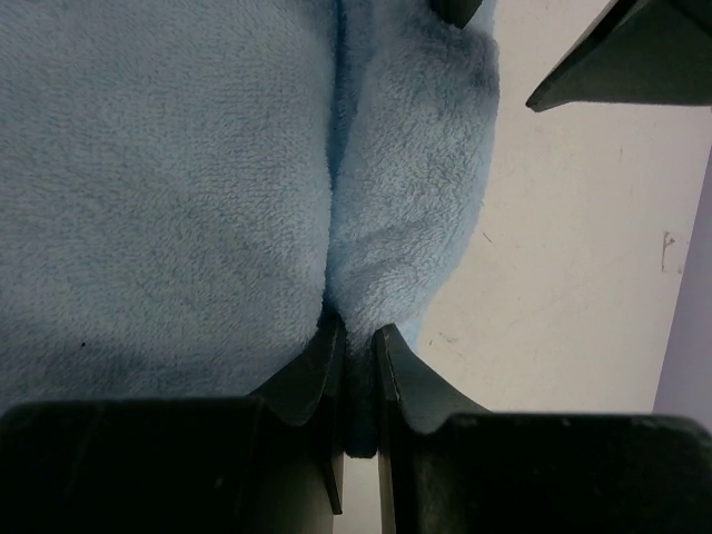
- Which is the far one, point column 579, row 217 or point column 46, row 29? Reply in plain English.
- Point column 579, row 217 is further away.
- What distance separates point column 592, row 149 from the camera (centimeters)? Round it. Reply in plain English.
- 32 centimetres from the camera.
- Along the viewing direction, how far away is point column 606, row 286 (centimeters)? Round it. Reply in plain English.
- Estimated at 36 centimetres.
